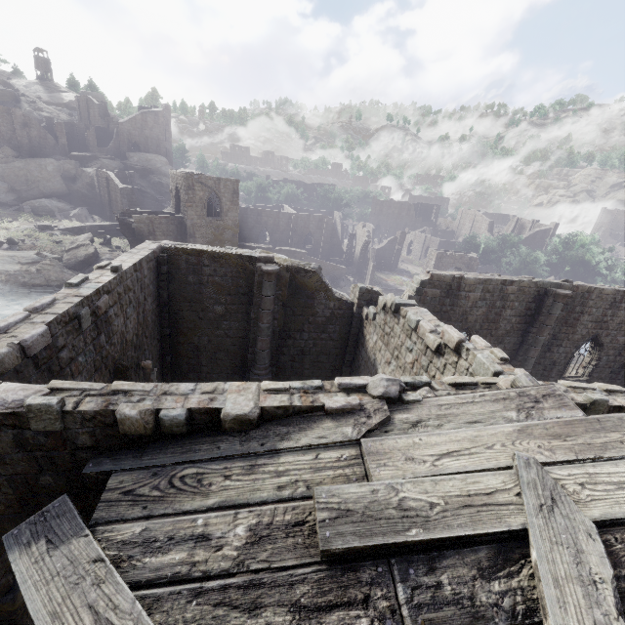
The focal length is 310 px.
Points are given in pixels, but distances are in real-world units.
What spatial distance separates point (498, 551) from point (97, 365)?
909 centimetres

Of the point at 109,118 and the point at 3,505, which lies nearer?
the point at 3,505

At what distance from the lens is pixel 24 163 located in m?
48.8

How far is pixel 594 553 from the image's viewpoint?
10.3 feet

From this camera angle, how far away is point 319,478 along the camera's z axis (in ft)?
13.5

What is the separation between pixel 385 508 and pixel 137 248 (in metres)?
12.0

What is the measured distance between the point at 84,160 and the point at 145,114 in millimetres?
16504

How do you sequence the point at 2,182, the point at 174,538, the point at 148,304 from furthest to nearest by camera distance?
1. the point at 2,182
2. the point at 148,304
3. the point at 174,538

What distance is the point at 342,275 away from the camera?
45.7 metres

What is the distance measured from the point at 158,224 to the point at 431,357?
109ft

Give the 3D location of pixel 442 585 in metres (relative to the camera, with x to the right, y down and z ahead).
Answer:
(1.31, 2.74, 3.13)

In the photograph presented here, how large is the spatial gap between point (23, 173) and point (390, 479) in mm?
68166

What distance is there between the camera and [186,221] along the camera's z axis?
110 ft

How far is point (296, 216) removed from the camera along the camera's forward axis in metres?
50.1

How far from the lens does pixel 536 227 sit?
75000 mm

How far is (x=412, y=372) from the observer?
9867mm

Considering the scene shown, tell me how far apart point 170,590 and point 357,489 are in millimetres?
2203

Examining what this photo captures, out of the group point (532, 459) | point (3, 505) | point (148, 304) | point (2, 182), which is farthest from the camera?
point (2, 182)

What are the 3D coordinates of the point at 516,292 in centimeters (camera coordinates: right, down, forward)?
(1041, -102, 1598)

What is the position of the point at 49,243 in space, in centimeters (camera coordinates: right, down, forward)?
(-2792, -730, 3316)

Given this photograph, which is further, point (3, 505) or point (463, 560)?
point (3, 505)

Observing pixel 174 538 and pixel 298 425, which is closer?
pixel 174 538

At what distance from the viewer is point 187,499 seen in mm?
3975
